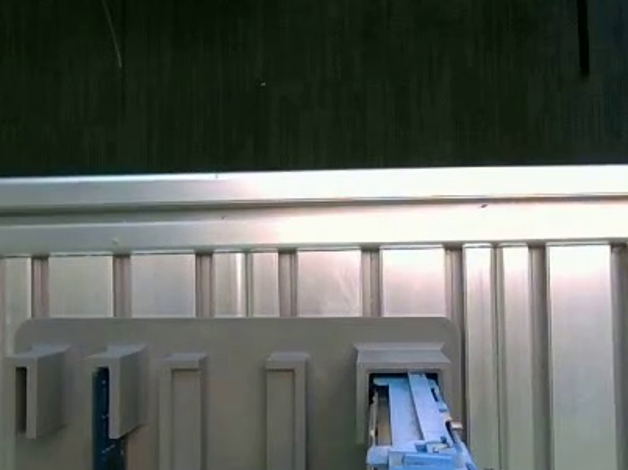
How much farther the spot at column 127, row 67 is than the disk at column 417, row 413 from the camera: 97.1 centimeters.
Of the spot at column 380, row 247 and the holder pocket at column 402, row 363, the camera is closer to the holder pocket at column 402, row 363.
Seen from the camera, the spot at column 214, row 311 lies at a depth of 29.8 centimeters.
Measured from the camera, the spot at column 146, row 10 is 116.7 centimeters away.
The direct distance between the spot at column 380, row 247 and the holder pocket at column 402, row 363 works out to 6.4 centimeters.
